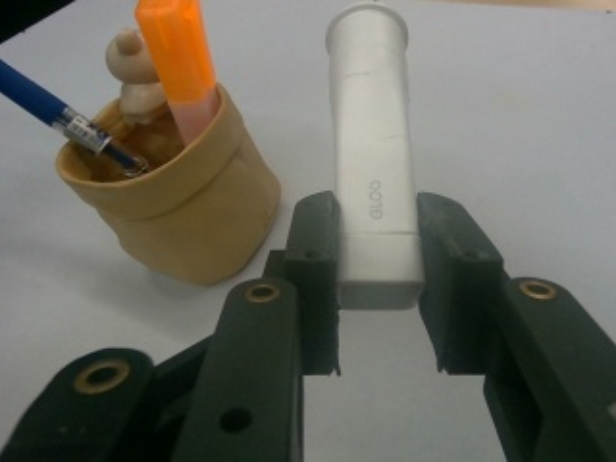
- At what distance from the camera does the surface at (258,37) appear (cm)? Format: JSON
- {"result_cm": 39.8}
- Report the depth value at the surface at (172,272). (in cm) Format: JSON
- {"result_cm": 20.8}
- What distance is the surface at (407,237) from the camera at (cm)? Format: JSON
- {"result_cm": 8.2}
- How far away does the surface at (178,333) sit from the point where this was shot (cm)? Format: JSON
- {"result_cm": 20.6}
- Is the surface at (187,56) set back farther from the camera than the surface at (95,335)? Format: JSON
- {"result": false}
- Tell me the distance from the viewpoint to the surface at (474,414). (in cm) Format: JSON
- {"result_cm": 15.2}
- From the surface at (258,37), how far is the surface at (407,237) (cm)? Format: JSON
- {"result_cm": 37.1}
